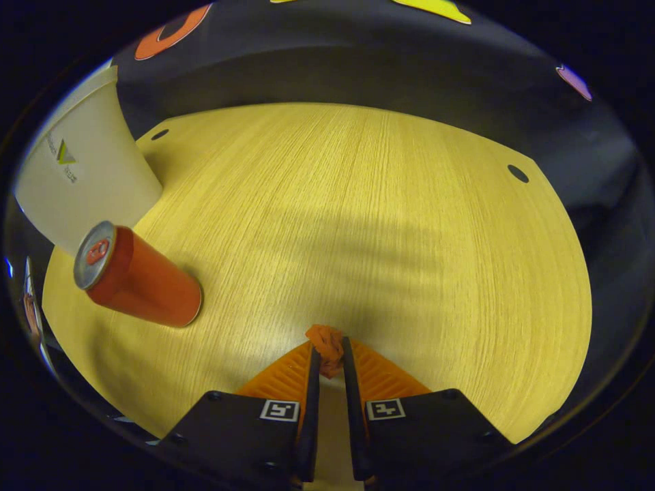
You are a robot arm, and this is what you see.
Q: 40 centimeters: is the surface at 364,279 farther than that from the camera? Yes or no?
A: No
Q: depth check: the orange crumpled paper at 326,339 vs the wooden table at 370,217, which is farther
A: wooden table
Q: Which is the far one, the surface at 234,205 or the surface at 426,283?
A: surface at 234,205
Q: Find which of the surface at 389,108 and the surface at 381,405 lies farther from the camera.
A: surface at 389,108
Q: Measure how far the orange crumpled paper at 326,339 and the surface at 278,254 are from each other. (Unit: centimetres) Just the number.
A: 10.3
